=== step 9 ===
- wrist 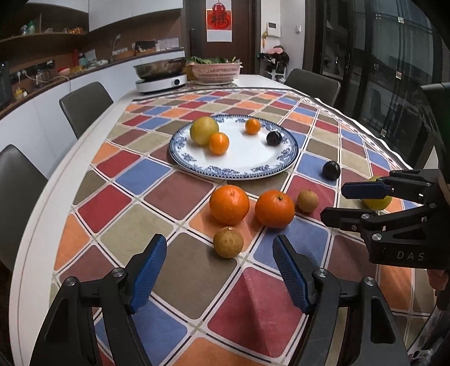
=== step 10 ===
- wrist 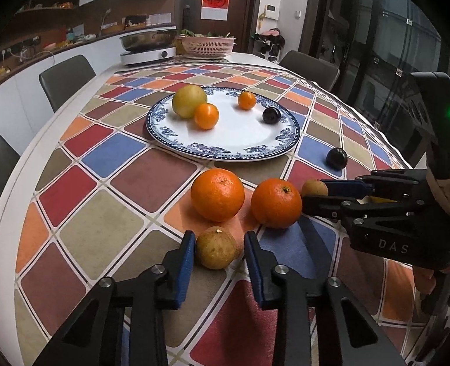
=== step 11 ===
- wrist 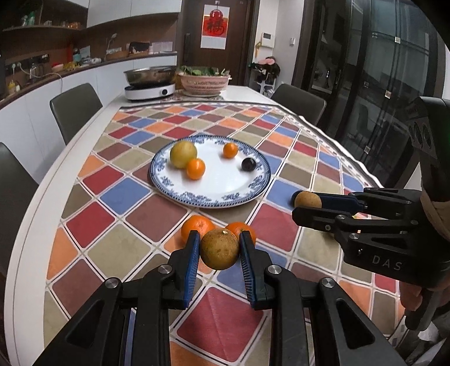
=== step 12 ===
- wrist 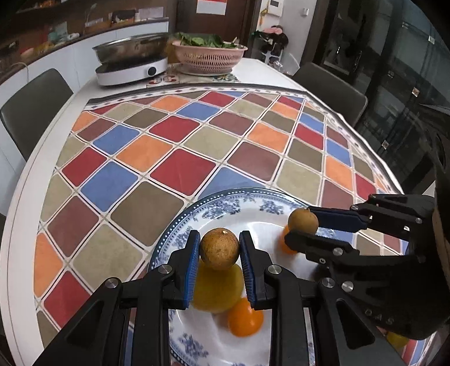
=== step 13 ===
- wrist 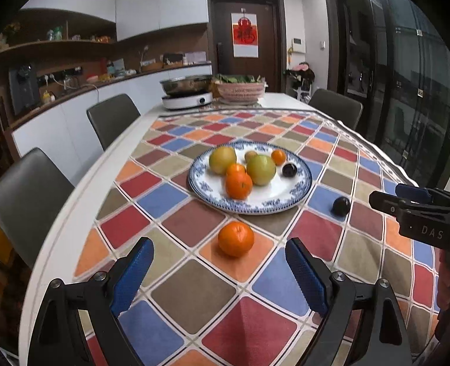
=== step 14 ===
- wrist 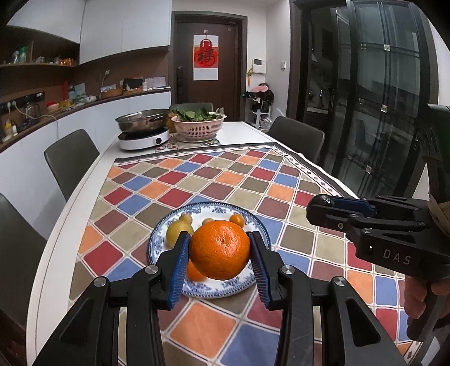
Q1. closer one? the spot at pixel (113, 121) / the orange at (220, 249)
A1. orange at (220, 249)

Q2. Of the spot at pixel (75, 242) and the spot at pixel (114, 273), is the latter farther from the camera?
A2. no

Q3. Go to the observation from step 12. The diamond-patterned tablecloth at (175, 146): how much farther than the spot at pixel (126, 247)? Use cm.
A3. 10.6

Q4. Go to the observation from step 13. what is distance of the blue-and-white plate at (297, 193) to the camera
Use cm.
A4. 26.0

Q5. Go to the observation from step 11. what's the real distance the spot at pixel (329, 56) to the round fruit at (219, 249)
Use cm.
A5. 308.9

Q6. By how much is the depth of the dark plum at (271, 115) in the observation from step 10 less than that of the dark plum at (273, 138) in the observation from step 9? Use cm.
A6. 5.1

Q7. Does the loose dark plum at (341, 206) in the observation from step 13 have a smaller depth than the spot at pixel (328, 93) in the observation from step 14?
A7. yes

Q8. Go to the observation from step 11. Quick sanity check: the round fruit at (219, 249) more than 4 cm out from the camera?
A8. yes

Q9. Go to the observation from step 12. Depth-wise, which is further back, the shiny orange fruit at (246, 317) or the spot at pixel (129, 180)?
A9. spot at pixel (129, 180)

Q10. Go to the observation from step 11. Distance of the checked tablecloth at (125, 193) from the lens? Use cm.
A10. 26.0

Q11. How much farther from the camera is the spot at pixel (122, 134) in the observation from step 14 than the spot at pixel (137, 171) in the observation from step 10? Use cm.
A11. 55.7

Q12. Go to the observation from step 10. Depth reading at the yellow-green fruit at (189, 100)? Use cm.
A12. 21.2

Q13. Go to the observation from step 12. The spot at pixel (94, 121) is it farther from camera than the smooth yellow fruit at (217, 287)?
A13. yes

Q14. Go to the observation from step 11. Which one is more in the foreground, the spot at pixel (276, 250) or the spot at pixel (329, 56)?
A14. spot at pixel (276, 250)

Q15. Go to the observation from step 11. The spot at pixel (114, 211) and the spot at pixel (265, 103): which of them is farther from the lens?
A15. spot at pixel (265, 103)

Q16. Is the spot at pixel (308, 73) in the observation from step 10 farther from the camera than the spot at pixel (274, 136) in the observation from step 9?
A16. yes

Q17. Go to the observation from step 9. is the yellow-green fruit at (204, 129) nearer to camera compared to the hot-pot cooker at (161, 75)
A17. yes

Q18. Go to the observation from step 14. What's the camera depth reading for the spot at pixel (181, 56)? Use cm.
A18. 184.0

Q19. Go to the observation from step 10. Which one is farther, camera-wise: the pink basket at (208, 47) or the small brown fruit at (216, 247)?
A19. pink basket

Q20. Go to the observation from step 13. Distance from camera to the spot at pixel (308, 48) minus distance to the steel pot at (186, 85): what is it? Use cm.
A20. 96.0

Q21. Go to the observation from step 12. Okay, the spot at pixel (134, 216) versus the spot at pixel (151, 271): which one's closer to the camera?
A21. spot at pixel (151, 271)

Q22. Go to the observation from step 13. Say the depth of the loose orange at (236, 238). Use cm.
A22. 17.9

